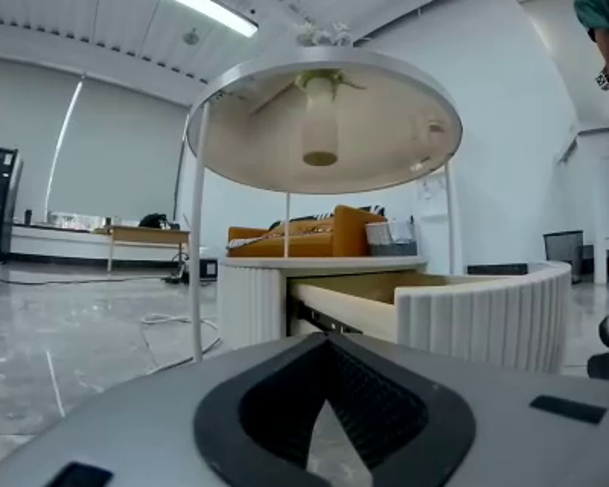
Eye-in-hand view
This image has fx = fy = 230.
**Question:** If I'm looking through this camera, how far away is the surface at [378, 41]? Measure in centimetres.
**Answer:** 191.8 cm

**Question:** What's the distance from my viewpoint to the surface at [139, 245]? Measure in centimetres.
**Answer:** 259.6 cm

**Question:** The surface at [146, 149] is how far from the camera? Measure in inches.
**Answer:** 108.4 in

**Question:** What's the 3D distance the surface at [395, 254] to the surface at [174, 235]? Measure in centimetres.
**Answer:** 217.3 cm

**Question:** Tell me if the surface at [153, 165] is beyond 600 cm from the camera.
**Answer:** nope

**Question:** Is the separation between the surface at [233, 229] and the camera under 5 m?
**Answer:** yep

